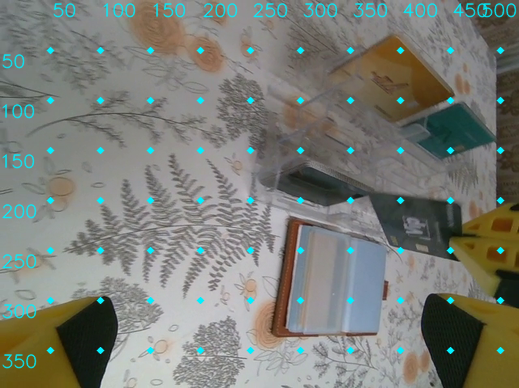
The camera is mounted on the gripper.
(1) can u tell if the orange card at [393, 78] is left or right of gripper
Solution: Right
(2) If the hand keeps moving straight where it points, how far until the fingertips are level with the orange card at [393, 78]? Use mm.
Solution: 170 millimeters
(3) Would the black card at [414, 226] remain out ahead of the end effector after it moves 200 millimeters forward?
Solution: No
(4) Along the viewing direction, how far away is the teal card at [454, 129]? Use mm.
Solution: 284 millimeters
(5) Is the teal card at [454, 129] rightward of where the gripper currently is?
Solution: Yes
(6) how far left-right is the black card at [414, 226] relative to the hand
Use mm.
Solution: Right 105 millimeters
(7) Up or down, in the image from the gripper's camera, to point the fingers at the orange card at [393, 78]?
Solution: Up
